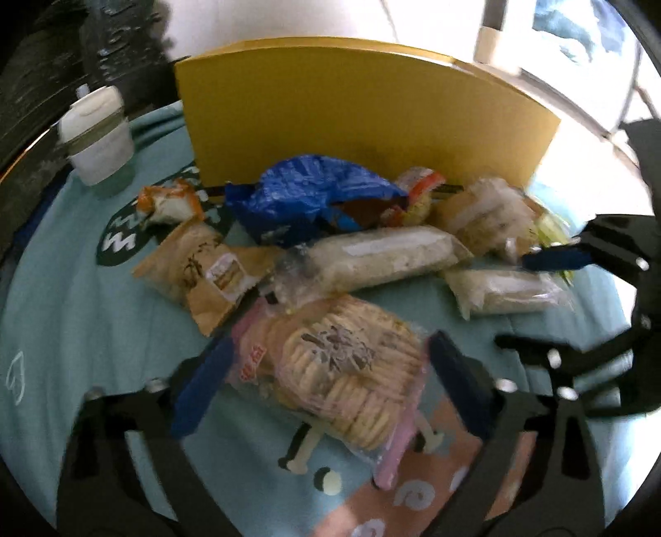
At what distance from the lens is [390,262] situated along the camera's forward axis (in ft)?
0.408

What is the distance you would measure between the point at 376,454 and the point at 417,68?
0.704 feet

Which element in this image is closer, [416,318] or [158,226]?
[416,318]

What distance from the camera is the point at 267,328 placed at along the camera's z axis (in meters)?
0.107

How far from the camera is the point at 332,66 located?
0.115 metres

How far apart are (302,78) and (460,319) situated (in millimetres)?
176

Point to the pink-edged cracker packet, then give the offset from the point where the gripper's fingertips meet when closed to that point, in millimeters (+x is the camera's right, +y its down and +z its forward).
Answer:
(334, 372), offset (2, 8, -38)

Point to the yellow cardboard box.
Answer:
[362,115]

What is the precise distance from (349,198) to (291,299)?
57mm

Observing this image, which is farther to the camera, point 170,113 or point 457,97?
point 170,113

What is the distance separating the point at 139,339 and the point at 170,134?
0.924 ft

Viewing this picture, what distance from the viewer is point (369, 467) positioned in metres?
0.091

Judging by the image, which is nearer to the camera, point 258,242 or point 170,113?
point 258,242

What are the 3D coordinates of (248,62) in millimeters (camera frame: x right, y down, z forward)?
(-47, -115, 106)

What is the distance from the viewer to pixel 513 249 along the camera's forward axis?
15.8cm

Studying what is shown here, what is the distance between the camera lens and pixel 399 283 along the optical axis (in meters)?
0.156

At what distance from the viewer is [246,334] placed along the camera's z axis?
0.108 meters

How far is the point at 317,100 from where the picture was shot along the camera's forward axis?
13.3 centimetres

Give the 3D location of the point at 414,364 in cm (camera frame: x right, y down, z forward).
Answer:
(3.6, 4.3, 9.8)
